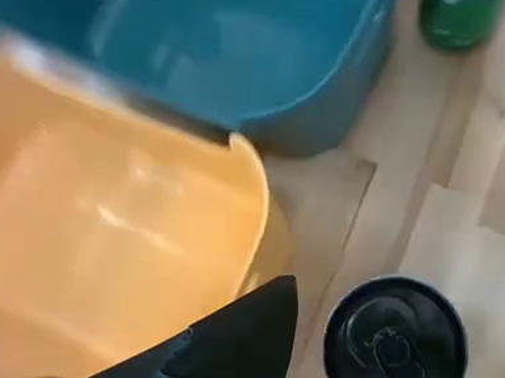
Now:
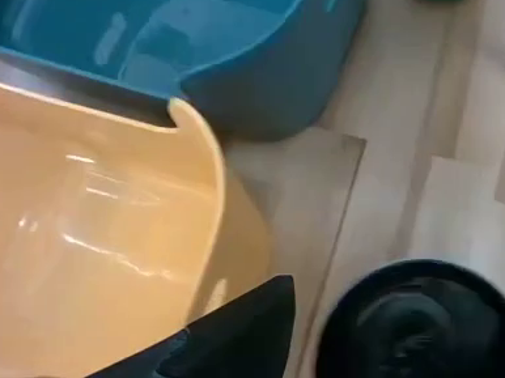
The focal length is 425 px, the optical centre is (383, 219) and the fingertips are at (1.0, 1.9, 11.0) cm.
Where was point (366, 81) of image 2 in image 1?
[382, 114]
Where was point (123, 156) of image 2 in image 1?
[180, 162]
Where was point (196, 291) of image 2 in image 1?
[242, 281]
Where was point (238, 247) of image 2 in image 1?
[270, 247]
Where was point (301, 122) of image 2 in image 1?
[324, 145]
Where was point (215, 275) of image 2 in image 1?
[253, 269]
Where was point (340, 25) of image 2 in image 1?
[366, 71]
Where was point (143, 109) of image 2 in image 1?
[203, 131]
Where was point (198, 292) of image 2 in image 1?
[242, 282]
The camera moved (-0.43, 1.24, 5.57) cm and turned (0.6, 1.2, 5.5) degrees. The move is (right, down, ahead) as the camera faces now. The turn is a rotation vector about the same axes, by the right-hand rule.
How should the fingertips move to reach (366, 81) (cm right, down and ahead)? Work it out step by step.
Match in image 1: (382, 114)
Lens distortion: small
Corrected for the turn = (382, 114) rotated by (-0.6, -1.2, -5.5) degrees = (363, 120)
Shift in y = 120 - 81 = 39 px
Pixels from centre = 120 - 219 = -99 px
Depth = (focal length * move down - pixels from centre * move ahead) / shift = (425 * 1.24 - (-99) * 5.57) / 39 = (527 - (-551.43)) / 39 = 1078.43 / 39 = 27.7 cm
Right of the camera = (x - centre x) * depth / focal length = (366 - 383) * 27.7 / 425 = -1.1 cm
Down from the camera = (y - centre y) * depth / focal length = (81 - 219) * 27.7 / 425 = -9.0 cm
From the fingertips = (right, down, depth) - fingertips = (-1.1, -9.0, 27.7) - (1.0, 1.9, 11.0) = (-2.1, -10.9, 16.7) cm
Between the fingers? no
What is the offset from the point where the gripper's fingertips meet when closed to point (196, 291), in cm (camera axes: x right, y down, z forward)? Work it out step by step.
Match in image 1: (242, 281)
Lens distortion: small
Corrected for the turn = (242, 281) rotated by (-0.6, -1.2, -5.5) degrees = (239, 300)
Shift in x = 239 - 196 = 43 px
Pixels from centre = 239 - 383 = -144 px
Depth = (focal length * move right - pixels from centre * move ahead) / shift = (425 * (-0.43) - (-144) * 5.57) / 43 = (-182.75 - (-802.08)) / 43 = 619.33 / 43 = 14.4 cm
Right of the camera = (x - centre x) * depth / focal length = (196 - 383) * 14.4 / 425 = -6.3 cm
Down from the camera = (y - centre y) * depth / focal length = (291 - 219) * 14.4 / 425 = 2.4 cm
From the fingertips = (right, down, depth) - fingertips = (-6.3, 2.4, 14.4) - (1.0, 1.9, 11.0) = (-7.3, 0.5, 3.4) cm
Between the fingers? no
